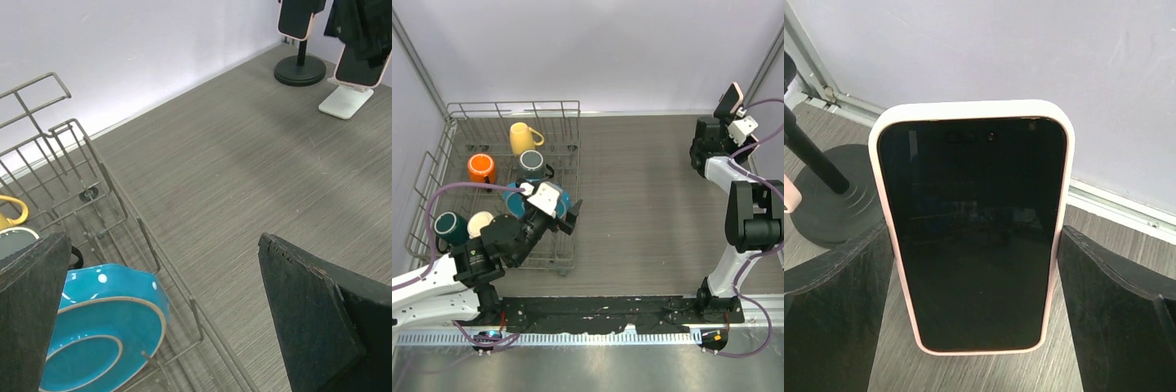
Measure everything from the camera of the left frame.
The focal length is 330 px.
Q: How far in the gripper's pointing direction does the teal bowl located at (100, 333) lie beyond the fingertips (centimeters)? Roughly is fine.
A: 1
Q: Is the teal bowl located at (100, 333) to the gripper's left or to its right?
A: left
